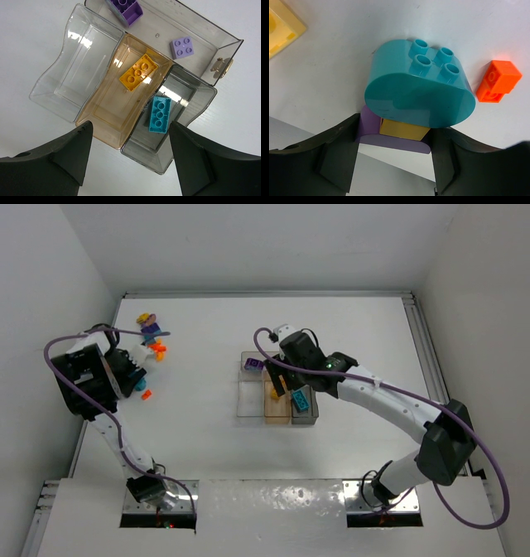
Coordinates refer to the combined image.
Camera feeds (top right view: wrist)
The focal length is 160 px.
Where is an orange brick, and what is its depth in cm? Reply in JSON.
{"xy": [498, 80], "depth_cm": 10.1}
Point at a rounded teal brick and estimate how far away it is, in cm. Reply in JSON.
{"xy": [420, 94], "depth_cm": 8.4}
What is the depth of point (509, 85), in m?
0.103
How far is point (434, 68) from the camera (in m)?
0.084
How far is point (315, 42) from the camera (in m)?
0.103
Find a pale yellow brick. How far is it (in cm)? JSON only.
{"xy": [279, 32], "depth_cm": 8.8}
